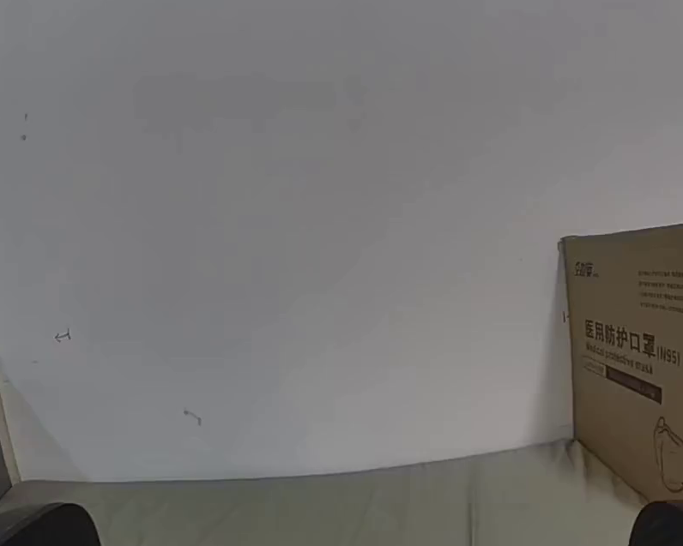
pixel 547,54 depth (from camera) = 42.4 inches.
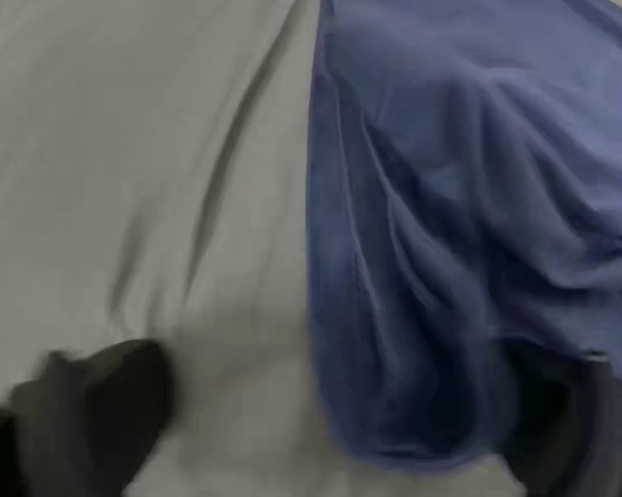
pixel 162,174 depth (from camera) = 4.2 inches.
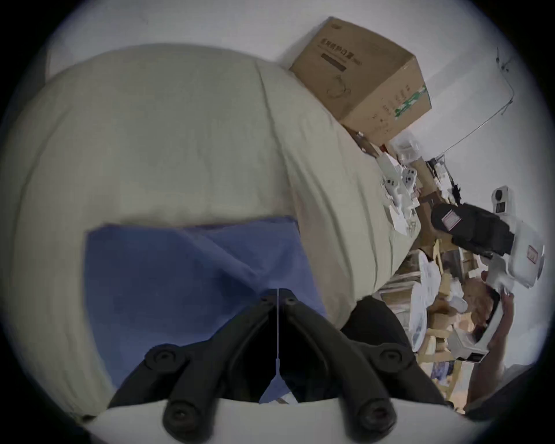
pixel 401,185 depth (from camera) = 22.1 inches.
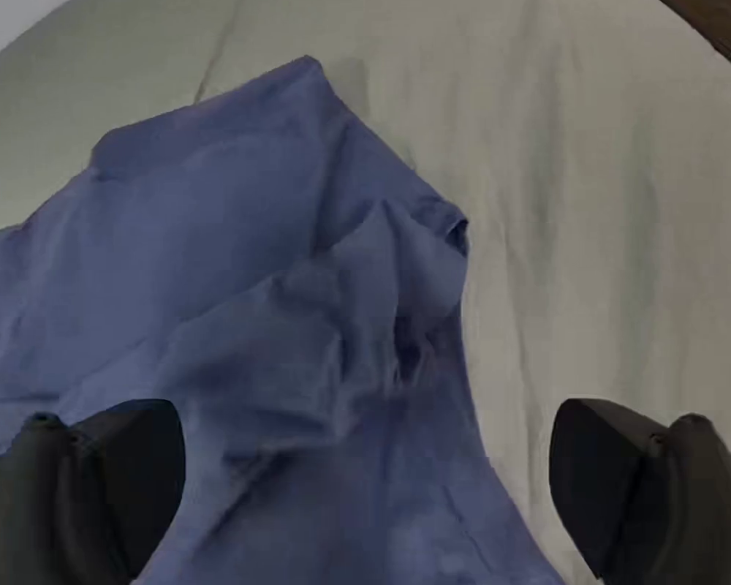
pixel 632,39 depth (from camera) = 9.2 inches.
